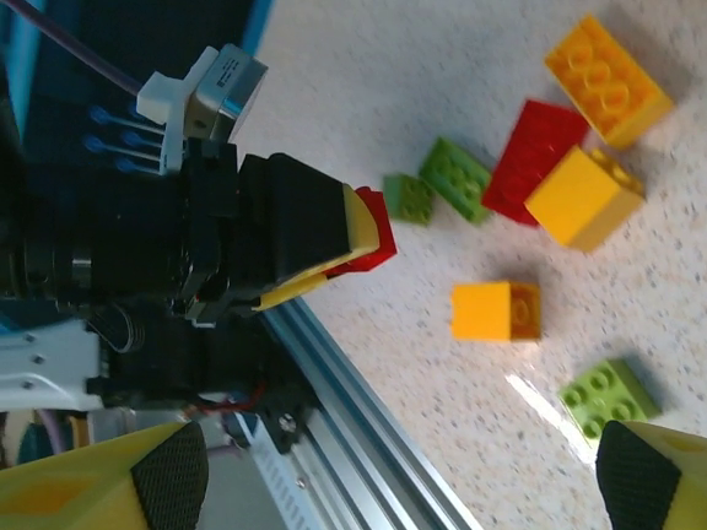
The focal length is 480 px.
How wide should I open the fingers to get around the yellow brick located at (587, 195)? To grasp the yellow brick located at (587, 195), the gripper must open about 0.044 m.
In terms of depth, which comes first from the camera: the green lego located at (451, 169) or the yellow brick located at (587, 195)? For the green lego located at (451, 169) versus the yellow brick located at (587, 195), closer to the camera is the yellow brick.
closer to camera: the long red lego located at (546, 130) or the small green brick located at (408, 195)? Of the long red lego located at (546, 130) and the small green brick located at (408, 195), the camera is closer to the long red lego.
